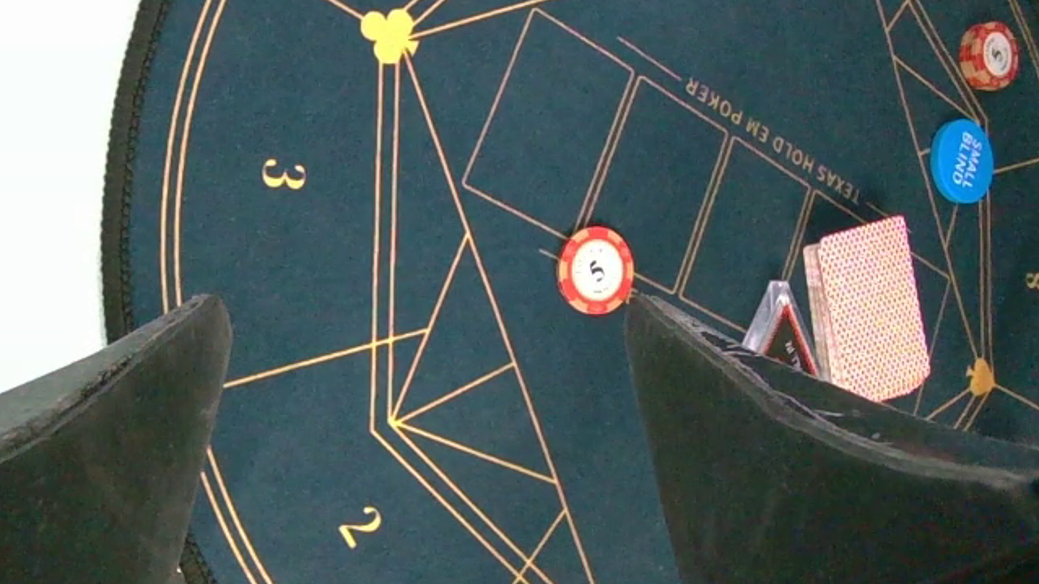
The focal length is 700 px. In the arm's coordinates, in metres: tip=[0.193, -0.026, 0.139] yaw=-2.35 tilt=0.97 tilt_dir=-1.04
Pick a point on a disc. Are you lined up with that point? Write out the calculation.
Disc: at (595, 269)
Going straight down, the gripper lands at: (302, 289)
Offset right in the image ≈ 0.133 m
Offset up in the image ≈ 0.008 m
Image right, in the arm's axes = (cos(yaw), sin(yaw)) = (cos(-2.35), sin(-2.35)) = (-0.703, -0.711)
Image up, in the arm's axes = (-sin(yaw), cos(yaw)) = (0.711, -0.703)
Move = offset right × image right + offset up × image up = 0.133 × (-0.703, -0.711) + 0.008 × (0.711, -0.703) = (-0.088, -0.100) m
Target = tip + move = (0.193, -0.026) + (-0.088, -0.100) = (0.105, -0.126) m
Length of the move = √((-0.088)² + (-0.100)²) = 0.133 m
Lined up (within 0.02 m)? 0.133 ≥ 0.02, so no
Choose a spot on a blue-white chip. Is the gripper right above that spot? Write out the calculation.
Blue-white chip: at (960, 156)
Going straight down, the gripper lands at: (302, 289)
Offset right in the image ≈ 0.390 m
Offset up in the image ≈ 0.073 m
Image right, in the arm's axes = (cos(yaw), sin(yaw)) = (cos(-2.35), sin(-2.35)) = (-0.703, -0.711)
Image up, in the arm's axes = (-sin(yaw), cos(yaw)) = (0.711, -0.703)
Move = offset right × image right + offset up × image up = 0.390 × (-0.703, -0.711) + 0.073 × (0.711, -0.703) = (-0.222, -0.329) m
Target = tip + move = (0.193, -0.026) + (-0.222, -0.329) = (-0.029, -0.355) m
Length of the move = √((-0.222)² + (-0.329)²) = 0.397 m
Lined up (within 0.02 m)? 0.397 ≥ 0.02, so no
